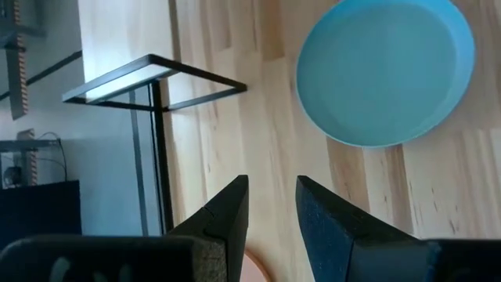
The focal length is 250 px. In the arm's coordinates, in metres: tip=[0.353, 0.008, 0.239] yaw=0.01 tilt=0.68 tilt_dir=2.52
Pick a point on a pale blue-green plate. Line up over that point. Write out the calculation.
Pale blue-green plate: at (387, 59)
Where the gripper would land: (369, 163)
Gap right in the image ≈ 0.023 m
Gap up in the image ≈ 0.125 m
Image right, in the arm's axes = (cos(yaw), sin(yaw)) = (cos(0.01), sin(0.01)) = (1.000, 0.010)
Image up, in the arm's axes = (-sin(yaw), cos(yaw)) = (-0.010, 1.000)
Move = gap right * image right + gap up * image up = 0.023 * (1.000, 0.010) + 0.125 * (-0.010, 1.000) = (0.022, 0.125) m
Goal = tip + move = (0.353, 0.008) + (0.022, 0.125) = (0.375, 0.133) m
Length of the move = sqrt(0.022^2 + 0.125^2) = 0.127 m
Lined up to begin with (within 0.02 m)? 0.127 >= 0.02, so no
